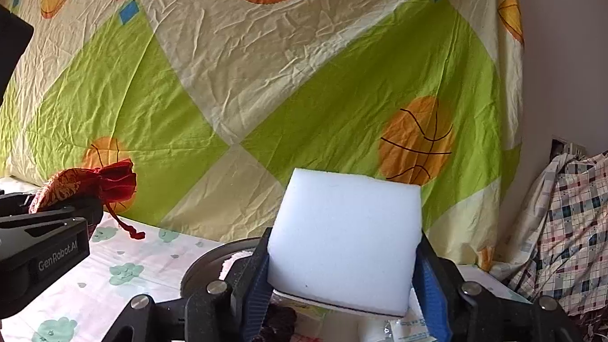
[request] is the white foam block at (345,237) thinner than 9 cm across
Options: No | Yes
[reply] Yes
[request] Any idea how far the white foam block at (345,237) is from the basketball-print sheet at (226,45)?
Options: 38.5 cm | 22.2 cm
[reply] 38.5 cm
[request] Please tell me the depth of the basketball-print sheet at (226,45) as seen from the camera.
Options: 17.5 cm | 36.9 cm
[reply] 36.9 cm
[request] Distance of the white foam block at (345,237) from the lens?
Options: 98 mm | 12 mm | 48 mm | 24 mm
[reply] 98 mm
